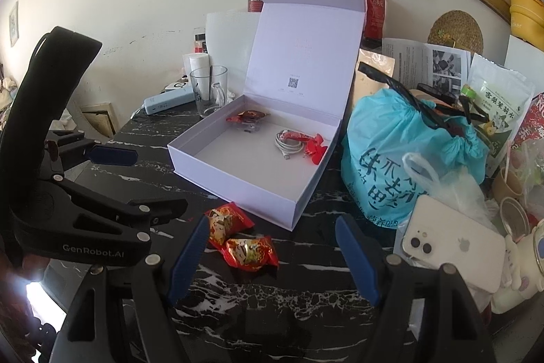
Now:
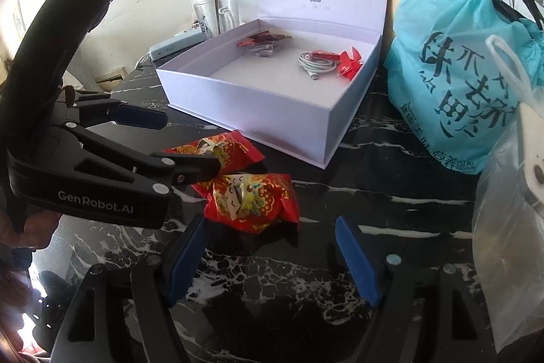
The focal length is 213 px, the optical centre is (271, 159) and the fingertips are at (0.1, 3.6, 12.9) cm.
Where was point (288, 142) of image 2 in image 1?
[268, 214]
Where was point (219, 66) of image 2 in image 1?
[211, 138]
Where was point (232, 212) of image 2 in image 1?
[240, 261]
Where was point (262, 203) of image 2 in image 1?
[258, 256]
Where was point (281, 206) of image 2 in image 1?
[268, 256]
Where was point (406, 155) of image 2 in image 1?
[347, 219]
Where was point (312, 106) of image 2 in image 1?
[285, 200]
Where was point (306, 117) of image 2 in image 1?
[280, 202]
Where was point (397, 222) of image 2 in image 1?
[337, 262]
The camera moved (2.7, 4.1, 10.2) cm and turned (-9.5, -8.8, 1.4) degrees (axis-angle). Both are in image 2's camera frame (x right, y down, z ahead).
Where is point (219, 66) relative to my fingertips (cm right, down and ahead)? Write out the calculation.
Same point in image 1: (211, 138)
Lens distortion: too large to triangulate
Depth by eye ≈ 30.6 cm
Right of the camera ≈ -8.3 cm
Down from the camera ≈ -14.7 cm
Offset = (right, down, depth) − fingertips = (-8.3, -14.7, 30.6) − (0.1, 3.6, 12.9) = (-8.4, -18.3, 17.7) cm
Would the fingertips close on that exact spot? no
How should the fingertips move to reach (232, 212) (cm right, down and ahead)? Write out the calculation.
Same point in image 1: (240, 261)
Lens distortion: small
Corrected for the turn = (240, 261) rotated by (9.5, 8.8, -1.4) degrees = (276, 220)
Shift in x = 276 − 232 = 44 px
Pixels from centre = 276 − 271 = 5 px
Depth = (focal length × move right − pixels from centre × move ahead) ÷ shift = (213 × 2.7 − 5 × 10.2) ÷ 44 = (575.1 − 51) ÷ 44 = 524.1 ÷ 44 = 11.9 cm
Right of the camera ≈ -2.3 cm
Down from the camera ≈ 3.1 cm
Offset = (right, down, depth) − fingertips = (-2.3, 3.1, 11.9) − (0.1, 3.6, 12.9) = (-2.4, -0.5, -1.0) cm
Would the fingertips close on that exact spot? maybe
